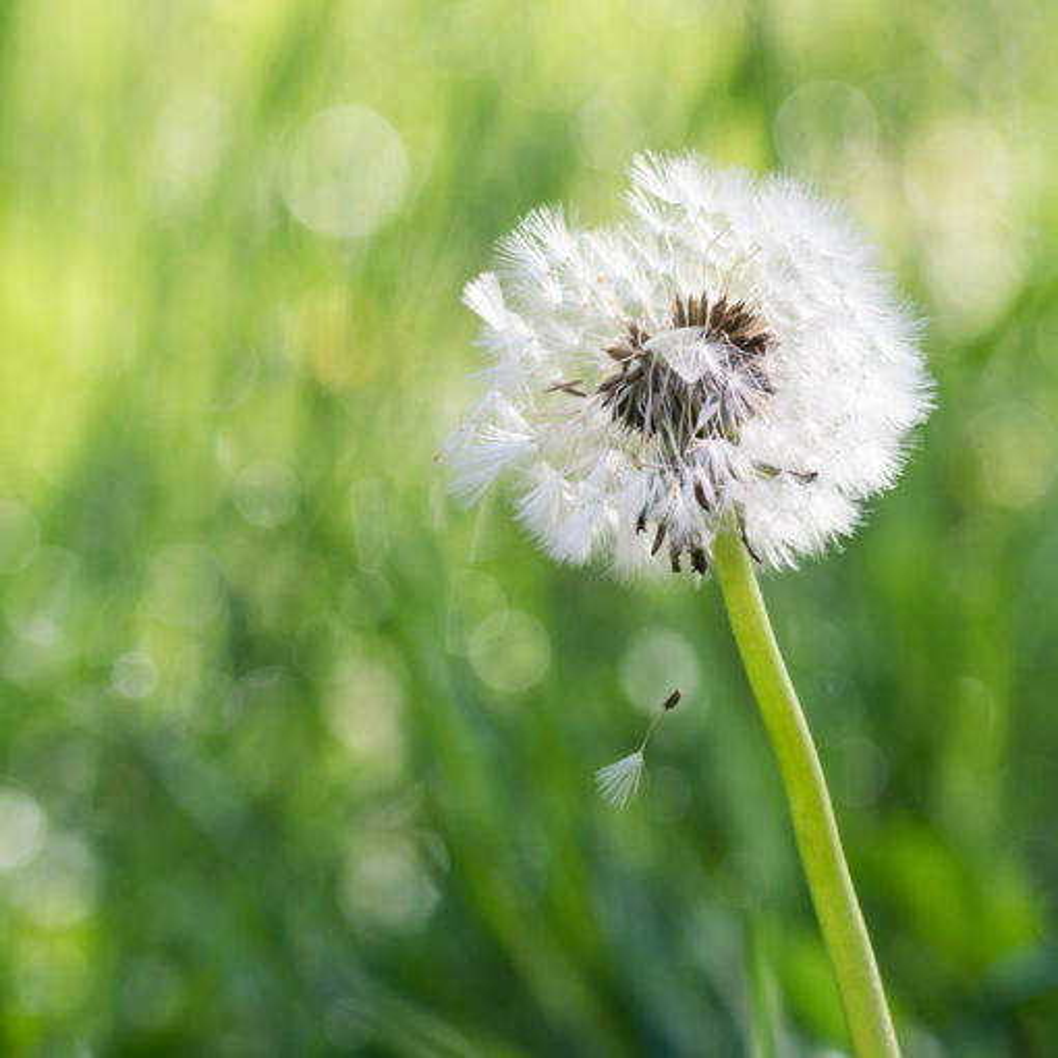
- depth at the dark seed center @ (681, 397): 18.5 centimeters.
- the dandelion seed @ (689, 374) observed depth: 18.3 centimeters.
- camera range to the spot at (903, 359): 19.6 centimeters.
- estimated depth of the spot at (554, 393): 20.0 centimeters.
